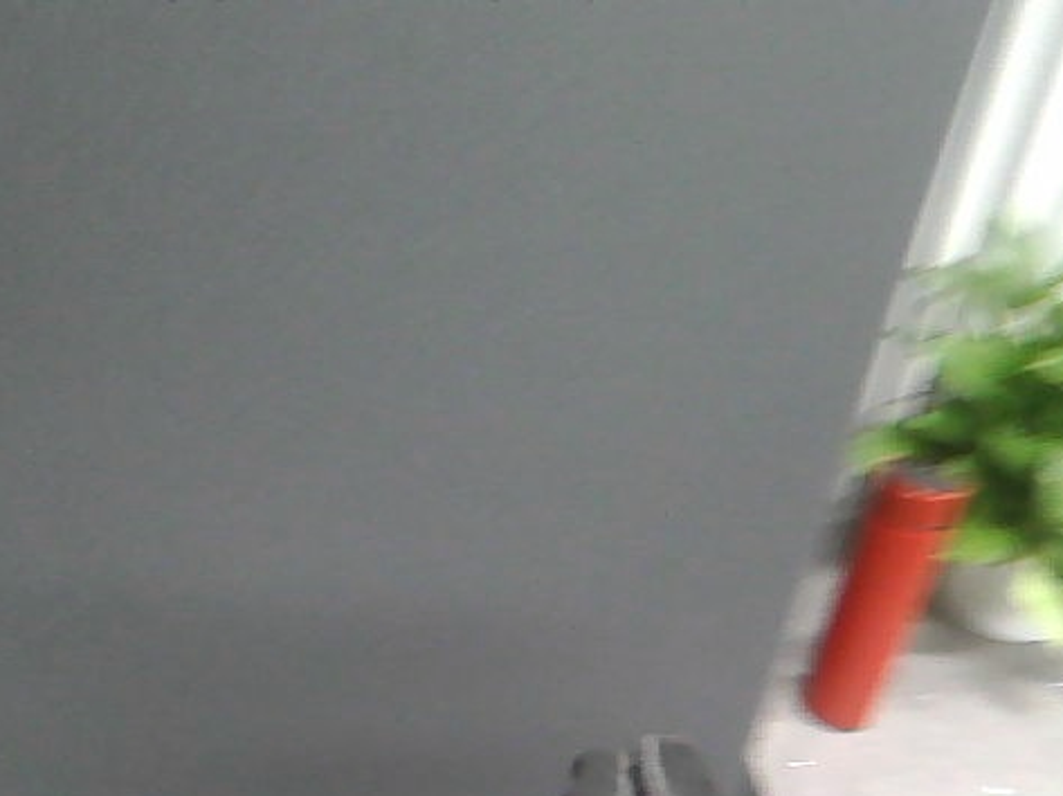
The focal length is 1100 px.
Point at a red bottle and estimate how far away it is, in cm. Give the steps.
Location: (915, 507)
Opposite edges: (844, 582), (921, 614)
Size in pixels = √((921 - 844)² + (614 - 582)²) = 83 px
True size ≈ 6.4 cm
Distance from the camera = focal length × true size / size in pixels = 1100 × 6.4 / 83 = 84.8 cm
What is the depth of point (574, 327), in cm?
41.8
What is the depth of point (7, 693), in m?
0.451
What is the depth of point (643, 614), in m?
0.495
